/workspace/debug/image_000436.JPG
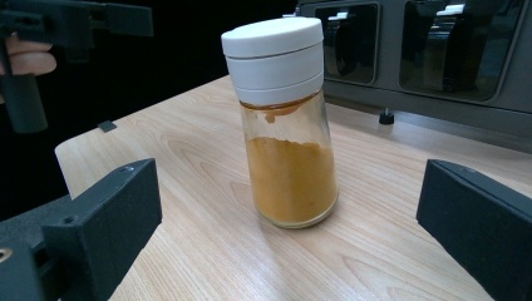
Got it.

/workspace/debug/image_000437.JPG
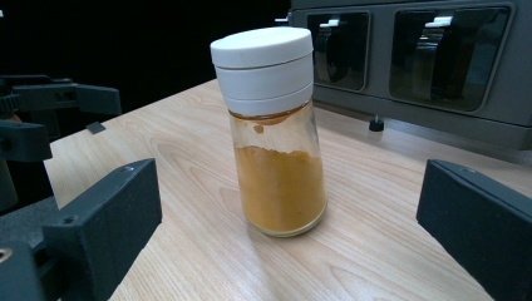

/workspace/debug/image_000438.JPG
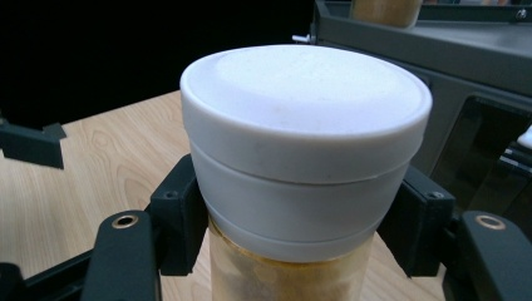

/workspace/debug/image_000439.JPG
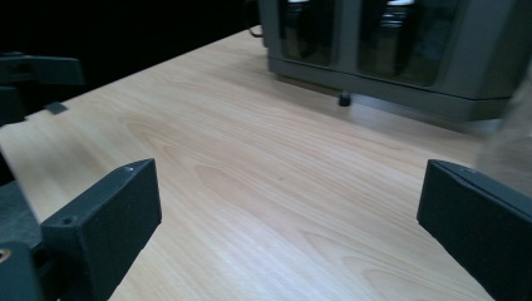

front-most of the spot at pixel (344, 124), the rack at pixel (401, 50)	the rack at pixel (401, 50)
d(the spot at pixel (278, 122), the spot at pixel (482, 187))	9.8 inches
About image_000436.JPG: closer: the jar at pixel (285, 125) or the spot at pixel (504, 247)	the spot at pixel (504, 247)
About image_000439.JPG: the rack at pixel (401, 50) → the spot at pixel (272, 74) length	9.0 inches
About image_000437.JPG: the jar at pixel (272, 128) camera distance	6.0 inches
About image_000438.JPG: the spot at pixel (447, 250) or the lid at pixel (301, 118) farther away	the spot at pixel (447, 250)
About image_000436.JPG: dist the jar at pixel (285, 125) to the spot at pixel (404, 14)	6.6 inches
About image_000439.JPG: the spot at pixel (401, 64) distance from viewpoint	9.4 inches
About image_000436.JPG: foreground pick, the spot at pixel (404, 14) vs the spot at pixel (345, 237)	the spot at pixel (345, 237)
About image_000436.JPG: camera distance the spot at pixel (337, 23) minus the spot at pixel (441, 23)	2.7 inches
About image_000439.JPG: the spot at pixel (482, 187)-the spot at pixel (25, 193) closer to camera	the spot at pixel (482, 187)
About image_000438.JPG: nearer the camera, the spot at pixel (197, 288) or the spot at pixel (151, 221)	the spot at pixel (151, 221)
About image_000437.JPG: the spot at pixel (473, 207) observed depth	2.9 inches
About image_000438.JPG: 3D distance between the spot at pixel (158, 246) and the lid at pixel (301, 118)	1.9 inches
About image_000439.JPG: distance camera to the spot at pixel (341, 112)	12.4 inches
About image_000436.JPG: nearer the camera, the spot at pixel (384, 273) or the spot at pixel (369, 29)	the spot at pixel (384, 273)
